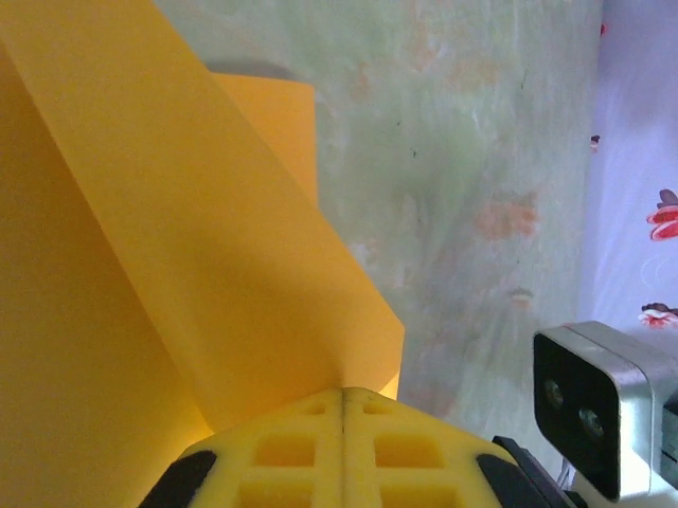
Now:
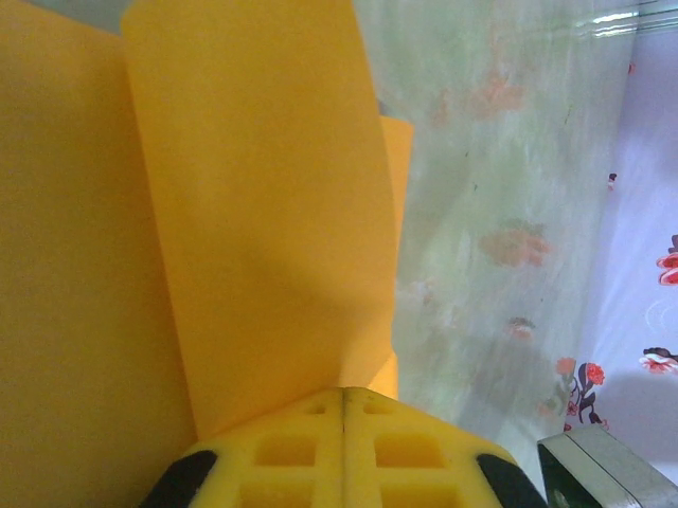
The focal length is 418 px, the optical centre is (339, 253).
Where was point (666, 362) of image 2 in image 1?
[665, 316]
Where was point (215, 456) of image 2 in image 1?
on the gripper
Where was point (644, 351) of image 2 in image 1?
[642, 308]
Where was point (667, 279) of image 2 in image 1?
[659, 235]
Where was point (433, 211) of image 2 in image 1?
[366, 177]
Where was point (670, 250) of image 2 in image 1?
[658, 205]
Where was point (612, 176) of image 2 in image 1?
[595, 138]
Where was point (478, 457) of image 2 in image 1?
on the gripper
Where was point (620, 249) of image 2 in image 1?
[609, 210]
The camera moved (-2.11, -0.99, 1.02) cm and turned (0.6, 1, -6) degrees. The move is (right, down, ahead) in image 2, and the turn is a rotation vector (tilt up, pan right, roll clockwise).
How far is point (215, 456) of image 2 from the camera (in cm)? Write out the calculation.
Same point in image 1: it moves with the camera, so can't triangulate
Depth by eye ~ 6.3 cm
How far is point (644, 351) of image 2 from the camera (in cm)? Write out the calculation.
Same point in image 1: (642, 308)
Lens distortion: small
Without the rotation = (642, 308) rotated by (-0.6, -1, 6) degrees = (624, 342)
Shift in x = 624 - 644 = -20 px
Pixels from centre = 624 - 339 = 285 px
Depth = (focal length * move right - pixels from centre * move ahead) / shift = (418 * (-2.11) - 285 * 1.02) / (-20) = (-881.98 - 290.7) / (-20) = -1172.68 / (-20) = 58.6 cm
